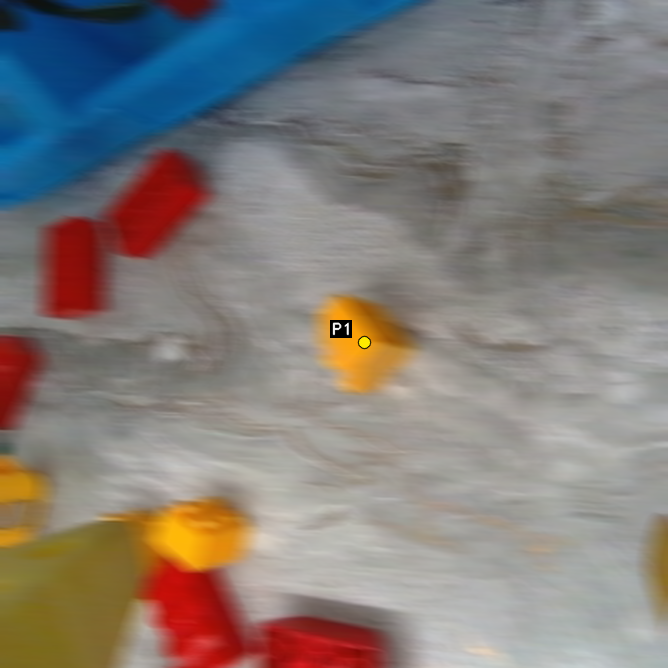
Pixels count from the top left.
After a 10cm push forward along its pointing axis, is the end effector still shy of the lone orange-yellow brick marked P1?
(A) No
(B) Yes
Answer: (B)
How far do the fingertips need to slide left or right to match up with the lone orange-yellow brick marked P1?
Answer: Left 1.2cm.
